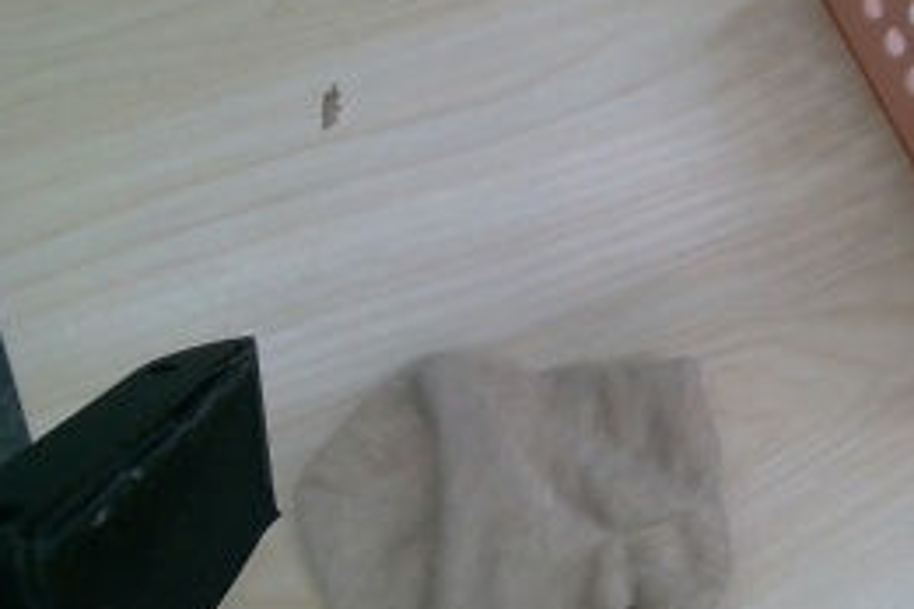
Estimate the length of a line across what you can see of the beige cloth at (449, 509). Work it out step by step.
Actual span ~ 12.1 cm
Edge pixels: (295, 505), (722, 518)
Span in the image = sqrt((722 - 295)**2 + (518 - 505)**2) = 427 px
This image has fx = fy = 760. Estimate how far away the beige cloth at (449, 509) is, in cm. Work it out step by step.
Depth = focal length * actual span / span in the image = 760 * 12.1 / 427 = 21.5 cm
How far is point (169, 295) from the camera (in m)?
0.227
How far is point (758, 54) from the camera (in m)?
0.269
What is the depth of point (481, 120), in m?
0.252
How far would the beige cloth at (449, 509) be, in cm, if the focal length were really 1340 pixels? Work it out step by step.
Depth = focal length * actual span / span in the image = 1340 * 12.1 / 427 = 38.0 cm
